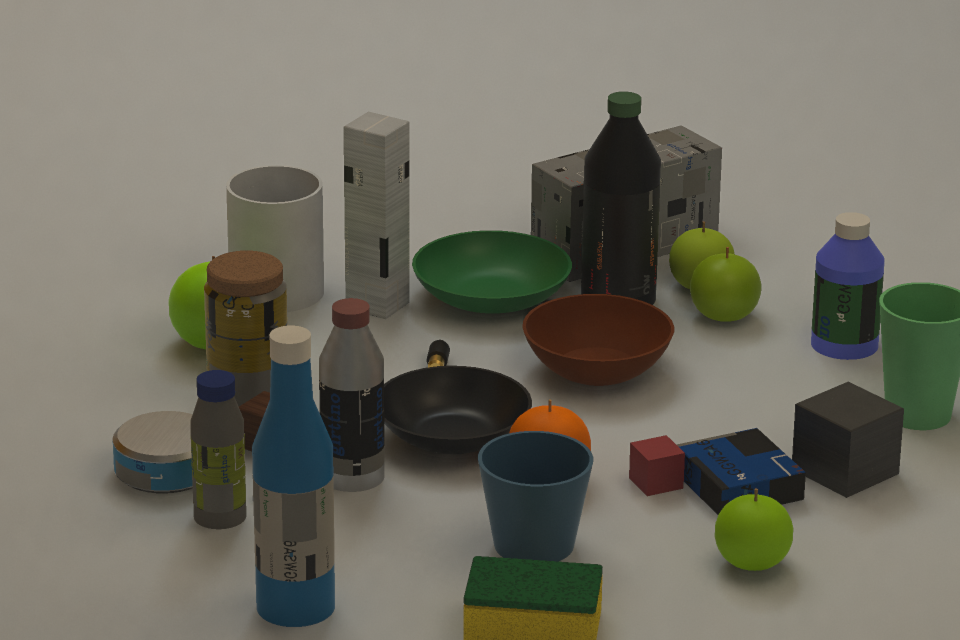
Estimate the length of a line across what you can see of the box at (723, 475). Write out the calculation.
Actual size ≈ 8.8 cm
Endpoints: (686, 483), (793, 461)
Apparent size = sqrt((793 - 686)^2 + (483 - 461)^2) = 109 px
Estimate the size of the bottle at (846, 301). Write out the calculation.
Actual size ≈ 13.1 cm
Endpoints: (843, 359), (853, 212)
Apparent size = sqrt((853 - 843)^2 + (359 - 212)^2) = 147 px
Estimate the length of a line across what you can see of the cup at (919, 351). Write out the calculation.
Actual size ≈ 12.5 cm
Endpoints: (919, 282), (919, 429)
Apparent size = 429 - 282 = 147 px
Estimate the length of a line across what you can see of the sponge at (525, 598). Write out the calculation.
Actual size ≈ 10.1 cm
Endpoints: (464, 597), (601, 601)
Apparent size = sqrt((601 - 464)^2 + (601 - 597)^2) = 137 px
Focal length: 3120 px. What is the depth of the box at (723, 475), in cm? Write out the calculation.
Depth = focal length * actual size / apparent size = 3120 * 8.8 / 109 = 251.9 cm
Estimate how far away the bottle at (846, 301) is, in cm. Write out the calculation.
Depth = focal length * actual size / apparent size = 3120 * 13.1 / 147 = 278.0 cm
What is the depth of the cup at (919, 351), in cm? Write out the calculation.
Depth = focal length * actual size / apparent size = 3120 * 12.5 / 147 = 265.3 cm
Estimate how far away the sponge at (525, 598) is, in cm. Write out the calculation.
Depth = focal length * actual size / apparent size = 3120 * 10.1 / 137 = 230.0 cm
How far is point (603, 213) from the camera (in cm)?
279.5
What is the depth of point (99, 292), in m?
2.866
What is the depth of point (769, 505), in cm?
241.0
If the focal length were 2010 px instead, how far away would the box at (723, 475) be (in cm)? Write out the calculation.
Depth = focal length * actual size / apparent size = 2010 * 8.8 / 109 = 162.3 cm
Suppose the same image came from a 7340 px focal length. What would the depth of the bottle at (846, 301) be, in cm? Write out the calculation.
Depth = focal length * actual size / apparent size = 7340 * 13.1 / 147 = 654.1 cm
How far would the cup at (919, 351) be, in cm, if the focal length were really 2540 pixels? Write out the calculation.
Depth = focal length * actual size / apparent size = 2540 * 12.5 / 147 = 216.0 cm
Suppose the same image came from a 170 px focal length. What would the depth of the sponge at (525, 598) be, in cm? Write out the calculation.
Depth = focal length * actual size / apparent size = 170 * 10.1 / 137 = 12.5 cm
